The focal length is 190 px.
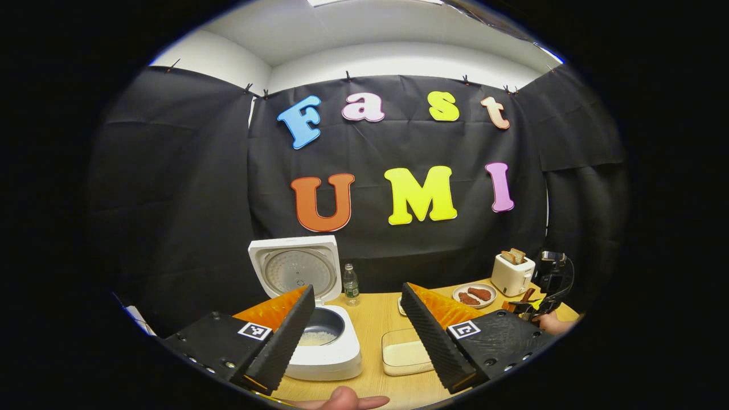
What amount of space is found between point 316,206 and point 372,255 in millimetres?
374

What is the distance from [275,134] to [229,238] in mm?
662

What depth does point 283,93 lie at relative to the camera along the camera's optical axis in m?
0.844

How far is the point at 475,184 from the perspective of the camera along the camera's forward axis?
2.532 feet

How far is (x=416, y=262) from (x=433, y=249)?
103mm

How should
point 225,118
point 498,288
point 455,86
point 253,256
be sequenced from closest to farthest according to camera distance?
point 253,256, point 498,288, point 225,118, point 455,86

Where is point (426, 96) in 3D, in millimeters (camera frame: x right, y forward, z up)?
(352, 799, 694)

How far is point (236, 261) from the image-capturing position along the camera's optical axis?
67.4 centimetres

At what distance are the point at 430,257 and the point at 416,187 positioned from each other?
0.381 m

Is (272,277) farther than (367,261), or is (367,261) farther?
(367,261)

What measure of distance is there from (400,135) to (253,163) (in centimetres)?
79.9

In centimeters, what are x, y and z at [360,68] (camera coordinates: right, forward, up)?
(-1.5, 84.9, 101.1)

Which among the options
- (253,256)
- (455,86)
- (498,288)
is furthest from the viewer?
(455,86)

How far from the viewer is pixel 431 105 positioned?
31.36 inches

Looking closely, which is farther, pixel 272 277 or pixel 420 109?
pixel 420 109

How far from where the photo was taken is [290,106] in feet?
2.788

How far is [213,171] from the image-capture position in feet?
2.021

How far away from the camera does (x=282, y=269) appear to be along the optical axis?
0.402 m

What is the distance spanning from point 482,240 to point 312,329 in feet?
2.873

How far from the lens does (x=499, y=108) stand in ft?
2.195

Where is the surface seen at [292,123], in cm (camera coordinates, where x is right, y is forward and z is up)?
(-38.8, 85.0, 51.2)

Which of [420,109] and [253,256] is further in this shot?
[420,109]

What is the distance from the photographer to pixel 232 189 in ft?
2.362
